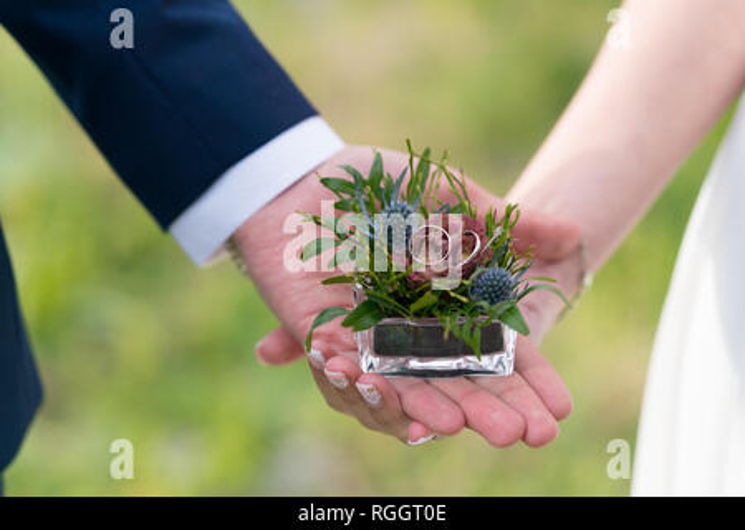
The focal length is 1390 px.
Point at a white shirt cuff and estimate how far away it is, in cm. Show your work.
Pixel: (252, 187)
Opposite edges: (181, 245), (328, 125)
Span in pixels = √((328 - 181)² + (245 - 125)²) = 190 px
Real span ≈ 9.7 cm
Distance = focal length · real span / span in pixels = 1390 · 9.7 / 190 = 71.0 cm
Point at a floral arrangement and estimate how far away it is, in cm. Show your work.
Pixel: (418, 231)
Opposite edges: (305, 214), (563, 297)
Span in pixels = √((563 - 305)² + (297 - 214)²) = 271 px
Real span ≈ 12.0 cm
Distance = focal length · real span / span in pixels = 1390 · 12.0 / 271 = 61.5 cm
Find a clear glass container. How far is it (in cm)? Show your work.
Pixel: (432, 350)
Opposite edges: (358, 346), (514, 353)
Span in pixels = √((514 - 358)² + (353 - 346)²) = 156 px
Real span ≈ 7.0 cm
Distance = focal length · real span / span in pixels = 1390 · 7.0 / 156 = 62.4 cm
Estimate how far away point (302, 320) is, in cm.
70.5
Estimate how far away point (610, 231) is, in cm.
78.4
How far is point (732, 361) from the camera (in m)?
0.645
